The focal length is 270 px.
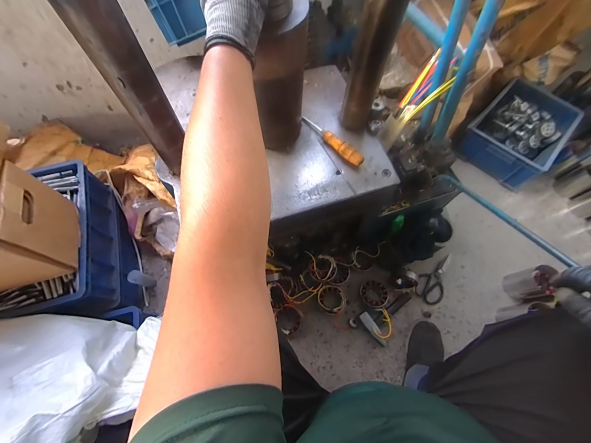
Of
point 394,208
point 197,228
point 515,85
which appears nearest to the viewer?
point 197,228

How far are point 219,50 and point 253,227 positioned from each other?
0.659 feet

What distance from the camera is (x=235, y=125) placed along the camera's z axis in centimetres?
25.5

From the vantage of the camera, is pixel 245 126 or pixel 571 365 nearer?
pixel 245 126

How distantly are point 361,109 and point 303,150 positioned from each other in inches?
5.90

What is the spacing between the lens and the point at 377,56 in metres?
0.476

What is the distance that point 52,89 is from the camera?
880mm

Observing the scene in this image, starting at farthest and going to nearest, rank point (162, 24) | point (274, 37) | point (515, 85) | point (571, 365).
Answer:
point (515, 85) > point (162, 24) > point (571, 365) > point (274, 37)

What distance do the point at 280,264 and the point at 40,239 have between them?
0.558 meters

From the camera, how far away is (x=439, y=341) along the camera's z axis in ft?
2.679

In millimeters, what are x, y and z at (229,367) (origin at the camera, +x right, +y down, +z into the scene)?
(-44, 97, 180)

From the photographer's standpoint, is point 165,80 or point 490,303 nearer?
point 165,80

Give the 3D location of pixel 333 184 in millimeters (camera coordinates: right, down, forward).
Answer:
(81, -78, 571)

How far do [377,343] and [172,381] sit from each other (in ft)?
2.623

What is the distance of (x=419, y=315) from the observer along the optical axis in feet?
2.894

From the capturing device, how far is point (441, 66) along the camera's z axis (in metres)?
0.557

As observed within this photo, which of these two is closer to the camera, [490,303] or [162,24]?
[162,24]

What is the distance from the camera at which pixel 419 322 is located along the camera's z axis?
0.828m

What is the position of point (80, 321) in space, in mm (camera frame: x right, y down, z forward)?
(-469, 218, 588)

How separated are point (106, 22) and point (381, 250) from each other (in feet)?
2.747

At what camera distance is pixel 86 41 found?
12.29 inches

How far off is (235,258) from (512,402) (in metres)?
0.597

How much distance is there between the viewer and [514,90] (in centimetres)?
111.2
